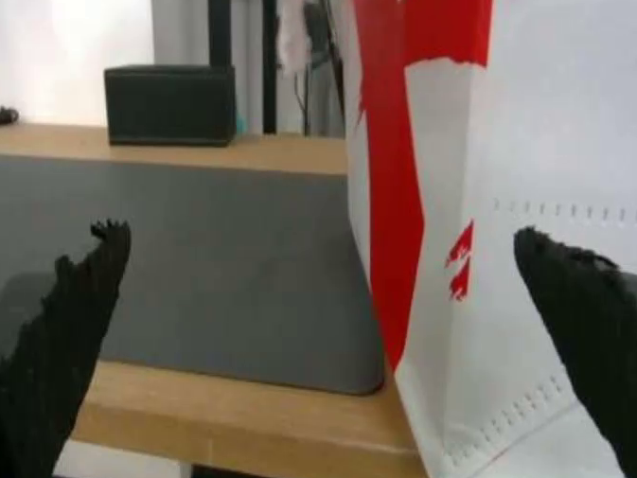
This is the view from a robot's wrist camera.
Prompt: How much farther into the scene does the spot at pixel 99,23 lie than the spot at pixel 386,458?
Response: 65.2 cm

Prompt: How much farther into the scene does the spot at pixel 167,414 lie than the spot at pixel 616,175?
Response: 6.5 cm

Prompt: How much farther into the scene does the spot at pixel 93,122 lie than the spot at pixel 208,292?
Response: 57.8 cm

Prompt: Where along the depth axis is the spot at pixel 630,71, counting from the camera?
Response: 14.8 cm

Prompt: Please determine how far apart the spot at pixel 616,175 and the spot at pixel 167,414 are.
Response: 19.9 cm

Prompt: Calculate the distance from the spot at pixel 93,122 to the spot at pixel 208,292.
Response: 72.4 cm

